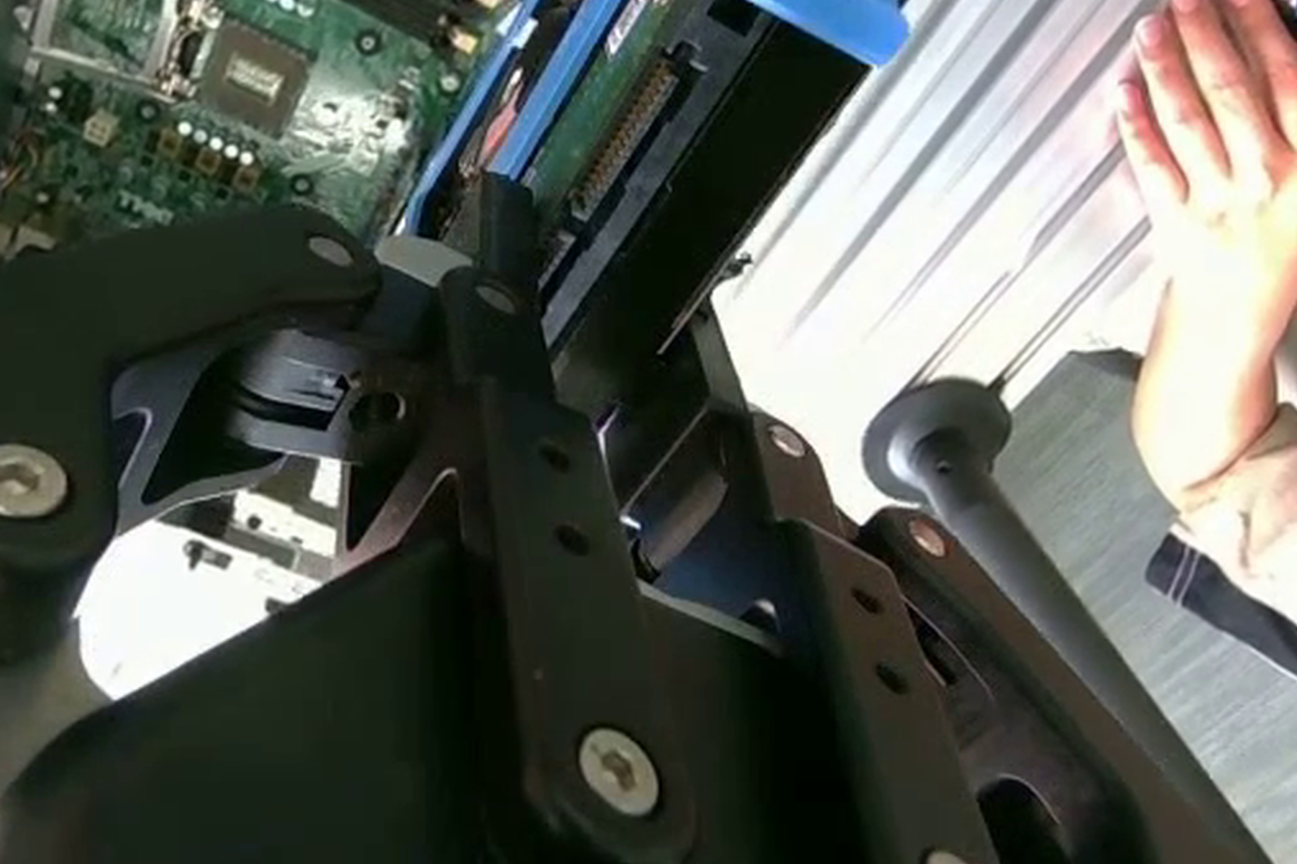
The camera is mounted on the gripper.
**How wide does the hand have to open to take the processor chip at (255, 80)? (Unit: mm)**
Measured across, the processor chip at (255, 80) comes to 41 mm.

